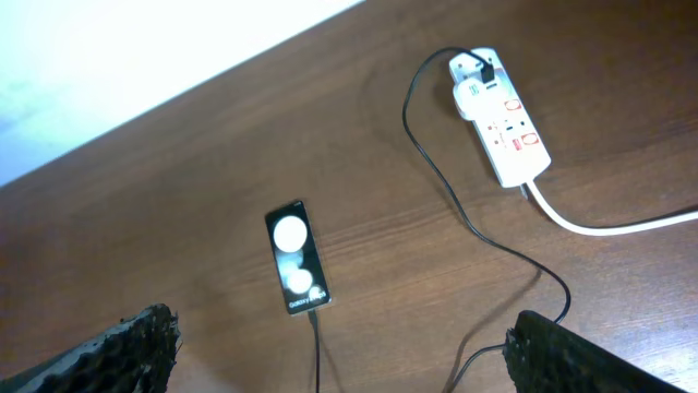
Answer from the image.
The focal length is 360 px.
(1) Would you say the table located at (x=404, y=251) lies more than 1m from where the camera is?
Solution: Nope.
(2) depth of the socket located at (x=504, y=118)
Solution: 0.478m.
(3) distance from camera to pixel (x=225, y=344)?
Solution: 0.545m.
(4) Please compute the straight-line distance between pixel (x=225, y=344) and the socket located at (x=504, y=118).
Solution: 0.527m.
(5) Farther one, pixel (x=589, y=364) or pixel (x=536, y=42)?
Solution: Pixel (x=536, y=42).
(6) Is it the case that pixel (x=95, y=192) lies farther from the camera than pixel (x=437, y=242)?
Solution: Yep.
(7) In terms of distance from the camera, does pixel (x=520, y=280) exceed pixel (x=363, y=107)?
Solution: Nope.
